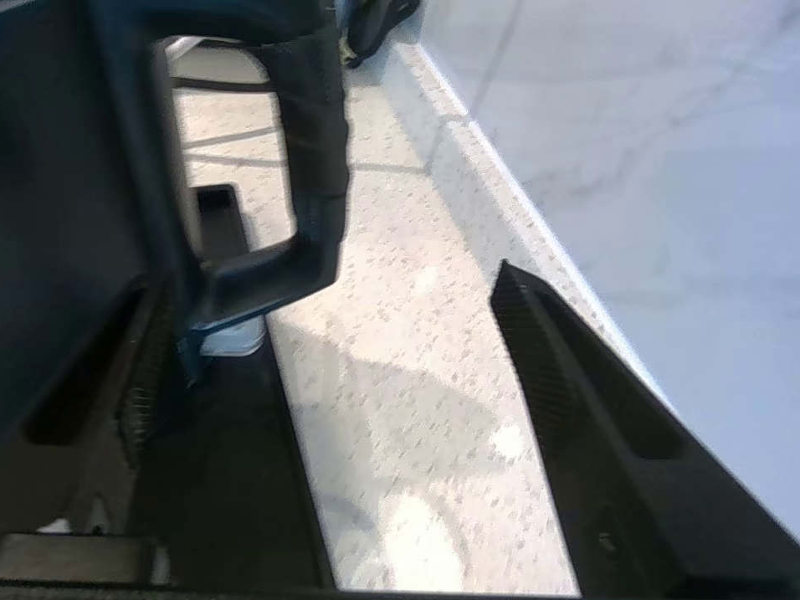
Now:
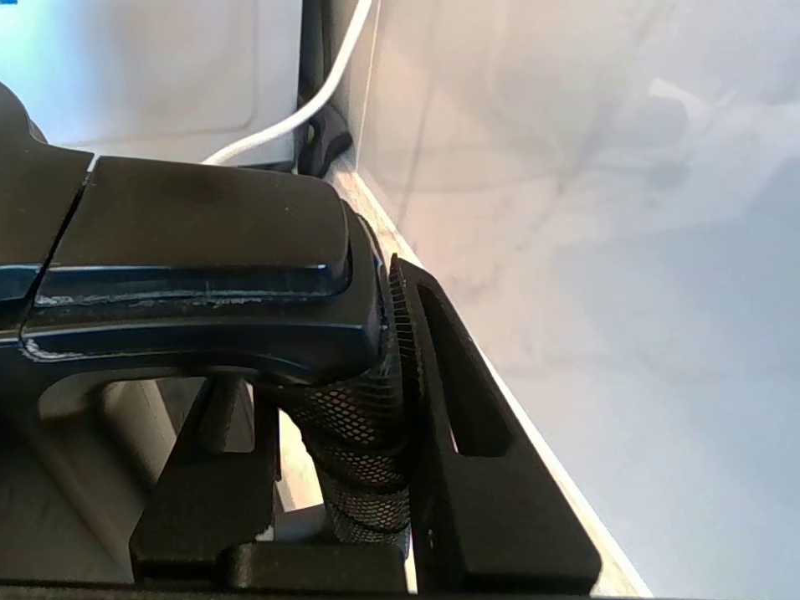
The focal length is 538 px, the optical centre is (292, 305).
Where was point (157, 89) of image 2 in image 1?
out of view
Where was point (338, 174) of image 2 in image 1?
[396, 45]
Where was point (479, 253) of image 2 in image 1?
[596, 142]
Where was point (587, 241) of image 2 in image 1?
out of view
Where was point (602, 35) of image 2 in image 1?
out of view
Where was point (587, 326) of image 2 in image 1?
[775, 246]
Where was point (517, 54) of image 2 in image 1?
out of view
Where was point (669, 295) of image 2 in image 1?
out of view
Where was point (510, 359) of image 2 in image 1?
[616, 287]
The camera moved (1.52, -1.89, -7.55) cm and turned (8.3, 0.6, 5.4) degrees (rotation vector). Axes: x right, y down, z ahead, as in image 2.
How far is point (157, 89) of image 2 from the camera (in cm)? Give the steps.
In image 1: out of view, so can't triangulate
Estimated depth ≈ 45.6 cm
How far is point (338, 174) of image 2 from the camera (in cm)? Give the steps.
In image 1: (396, 45)
Lens distortion: small
With the camera's turn undone = (396, 45) rotated by (-8.3, -0.6, -5.4) degrees = (365, 128)
Disparity in y = 128 - 174 = -46 px
Pixels from centre = 128 - 305 = -177 px
Depth = (focal length × move down - pixels from centre × move ahead) / disparity = (538 × (-1.89) - (-177) × (-7.55)) / (-46) = (-1016.82 - 1336.35) / (-46) = -2353.17 / (-46) = 51.2 cm
